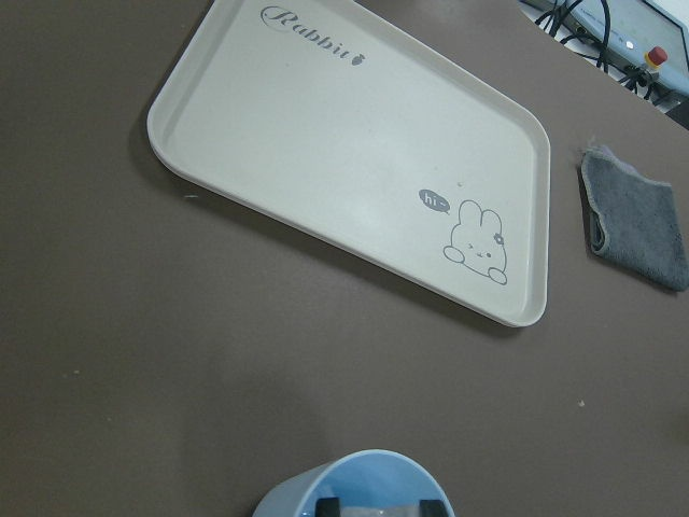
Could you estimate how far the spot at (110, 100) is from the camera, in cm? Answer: 29.9 centimeters
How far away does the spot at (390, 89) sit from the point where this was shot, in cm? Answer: 41.0 centimeters
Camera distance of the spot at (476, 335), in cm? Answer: 35.6 centimeters
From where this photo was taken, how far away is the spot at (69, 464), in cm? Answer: 22.4 centimeters
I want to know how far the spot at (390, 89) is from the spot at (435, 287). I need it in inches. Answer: 6.8 inches
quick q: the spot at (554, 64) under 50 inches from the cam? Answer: yes
